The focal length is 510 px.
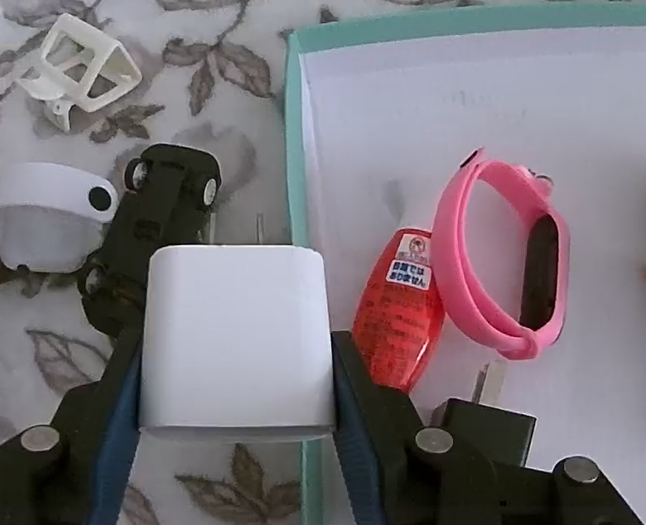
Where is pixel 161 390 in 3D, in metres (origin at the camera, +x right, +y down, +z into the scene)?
(-0.031, 0.026, 0.096)

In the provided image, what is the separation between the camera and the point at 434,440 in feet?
0.274

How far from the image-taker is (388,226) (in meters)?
0.184

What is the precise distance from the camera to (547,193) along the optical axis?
0.527 feet

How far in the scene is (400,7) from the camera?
221 millimetres

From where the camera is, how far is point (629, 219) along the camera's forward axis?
0.573 feet

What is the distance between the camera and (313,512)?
13.6 centimetres

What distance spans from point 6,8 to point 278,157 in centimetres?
23.6

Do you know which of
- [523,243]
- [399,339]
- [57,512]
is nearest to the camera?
[57,512]

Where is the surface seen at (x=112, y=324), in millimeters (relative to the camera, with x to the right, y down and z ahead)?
(-71, 22, 164)

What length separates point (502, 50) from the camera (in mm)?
198

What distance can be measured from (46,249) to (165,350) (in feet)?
0.377

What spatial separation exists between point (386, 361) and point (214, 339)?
0.212 feet

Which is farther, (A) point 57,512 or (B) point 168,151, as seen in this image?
(B) point 168,151

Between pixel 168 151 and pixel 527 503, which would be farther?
pixel 168 151

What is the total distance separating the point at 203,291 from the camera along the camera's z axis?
106 millimetres

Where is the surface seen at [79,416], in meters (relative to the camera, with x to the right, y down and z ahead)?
(-0.042, 0.028, 0.080)

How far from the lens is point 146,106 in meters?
0.218

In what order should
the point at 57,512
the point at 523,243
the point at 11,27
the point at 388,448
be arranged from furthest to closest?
the point at 11,27
the point at 523,243
the point at 388,448
the point at 57,512

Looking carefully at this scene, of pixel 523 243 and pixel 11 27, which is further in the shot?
pixel 11 27

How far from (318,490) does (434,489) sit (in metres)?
0.075

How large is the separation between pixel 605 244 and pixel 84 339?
0.204 m

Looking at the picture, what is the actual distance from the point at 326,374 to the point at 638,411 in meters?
0.127
